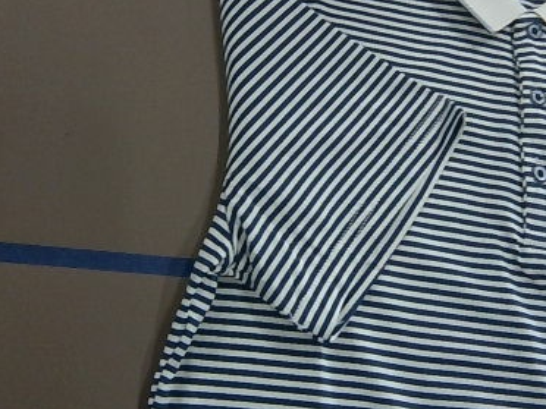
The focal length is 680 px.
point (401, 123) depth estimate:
40.2 centimetres
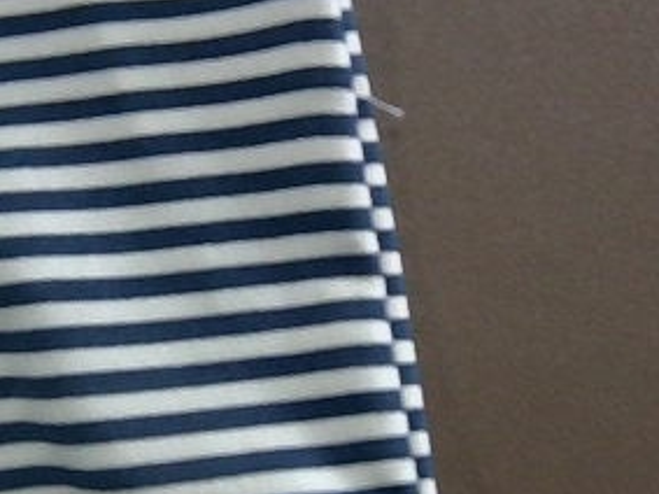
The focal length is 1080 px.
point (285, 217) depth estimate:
14.8 centimetres
